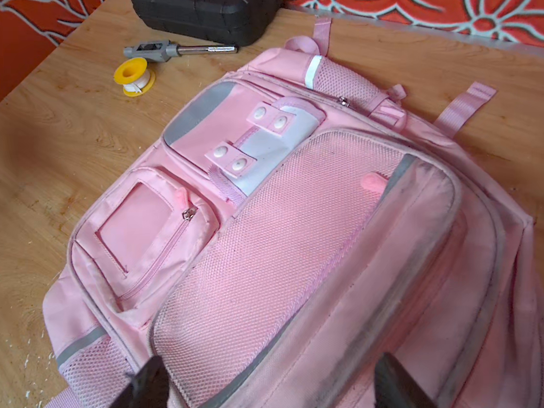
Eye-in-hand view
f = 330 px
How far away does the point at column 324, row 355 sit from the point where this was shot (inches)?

7.6 inches.

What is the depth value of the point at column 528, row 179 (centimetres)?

31.6 centimetres.

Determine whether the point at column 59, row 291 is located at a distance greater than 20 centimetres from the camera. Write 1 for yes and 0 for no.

1

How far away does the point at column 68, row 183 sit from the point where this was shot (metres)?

0.463 metres.

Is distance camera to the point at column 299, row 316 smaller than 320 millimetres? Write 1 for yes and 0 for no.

1

